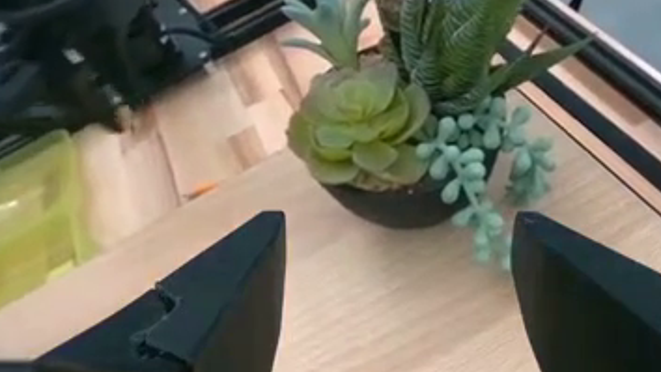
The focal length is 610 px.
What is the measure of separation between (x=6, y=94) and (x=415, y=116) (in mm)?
259

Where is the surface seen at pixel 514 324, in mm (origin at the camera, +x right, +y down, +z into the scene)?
(83, 62, 280)

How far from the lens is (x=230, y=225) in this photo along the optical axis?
354mm

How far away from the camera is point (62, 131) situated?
0.694 meters

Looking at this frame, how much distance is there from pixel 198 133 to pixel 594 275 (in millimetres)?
586

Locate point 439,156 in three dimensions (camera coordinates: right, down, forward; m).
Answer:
(0.048, -0.013, 0.265)

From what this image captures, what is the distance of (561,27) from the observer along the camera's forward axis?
568 millimetres

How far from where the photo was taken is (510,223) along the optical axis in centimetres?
30.2

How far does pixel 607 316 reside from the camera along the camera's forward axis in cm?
7.6

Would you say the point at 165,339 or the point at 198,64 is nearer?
the point at 165,339

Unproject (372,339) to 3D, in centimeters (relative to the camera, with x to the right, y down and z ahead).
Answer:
(2.0, 7.1, 29.2)

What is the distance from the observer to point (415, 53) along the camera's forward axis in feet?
0.864

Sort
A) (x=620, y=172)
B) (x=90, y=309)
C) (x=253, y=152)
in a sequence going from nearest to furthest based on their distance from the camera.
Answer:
(x=620, y=172)
(x=90, y=309)
(x=253, y=152)

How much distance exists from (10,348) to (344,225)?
0.641 ft

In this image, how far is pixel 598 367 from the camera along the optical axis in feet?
0.262

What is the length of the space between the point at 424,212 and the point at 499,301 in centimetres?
5.4

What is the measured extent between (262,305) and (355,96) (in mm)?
195

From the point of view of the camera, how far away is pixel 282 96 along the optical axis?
635mm

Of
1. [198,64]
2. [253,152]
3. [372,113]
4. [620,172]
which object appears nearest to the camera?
[372,113]

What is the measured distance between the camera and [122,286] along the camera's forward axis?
1.150 ft

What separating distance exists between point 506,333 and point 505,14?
0.463 ft

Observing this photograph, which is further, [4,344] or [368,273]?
[4,344]

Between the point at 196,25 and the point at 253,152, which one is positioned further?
the point at 196,25
